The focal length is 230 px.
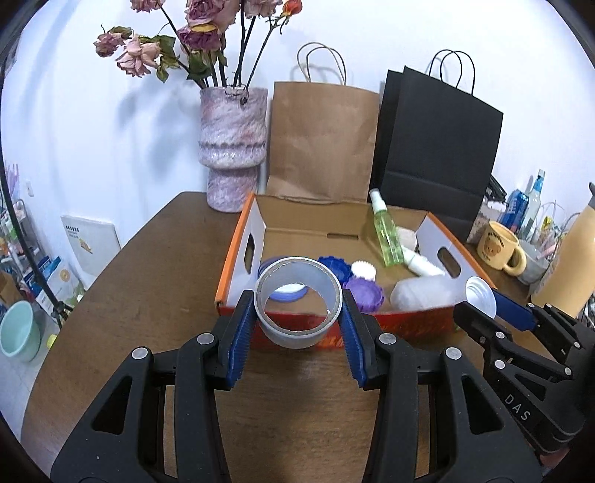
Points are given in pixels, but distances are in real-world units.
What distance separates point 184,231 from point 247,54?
375 mm

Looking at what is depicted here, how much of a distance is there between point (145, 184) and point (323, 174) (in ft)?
1.576

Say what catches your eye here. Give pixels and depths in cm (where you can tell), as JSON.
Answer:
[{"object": "red cardboard box", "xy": [391, 327]}, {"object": "black bag", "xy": [435, 149], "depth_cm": 33.6}, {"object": "grey tape roll", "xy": [298, 329]}, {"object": "brown paper bag", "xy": [320, 141], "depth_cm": 39.4}]

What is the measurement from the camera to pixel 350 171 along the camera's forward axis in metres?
0.409

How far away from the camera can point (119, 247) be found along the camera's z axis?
2.142 feet

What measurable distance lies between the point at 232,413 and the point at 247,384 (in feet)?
0.109

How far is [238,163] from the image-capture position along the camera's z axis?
1.200ft

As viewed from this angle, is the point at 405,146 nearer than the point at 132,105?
Yes

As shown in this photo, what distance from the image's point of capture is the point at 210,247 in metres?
0.336

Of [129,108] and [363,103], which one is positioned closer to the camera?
[363,103]

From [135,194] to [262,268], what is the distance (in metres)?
0.510

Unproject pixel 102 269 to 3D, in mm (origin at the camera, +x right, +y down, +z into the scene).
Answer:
(-842, 147, 722)

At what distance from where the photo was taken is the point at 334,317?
9.9 centimetres

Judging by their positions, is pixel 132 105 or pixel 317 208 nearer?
pixel 317 208

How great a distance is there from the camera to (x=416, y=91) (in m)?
0.291

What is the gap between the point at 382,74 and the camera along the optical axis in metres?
0.359

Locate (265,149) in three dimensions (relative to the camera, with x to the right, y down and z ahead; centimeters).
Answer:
(-5.7, -16.4, 41.1)

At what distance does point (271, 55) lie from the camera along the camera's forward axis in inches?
13.97
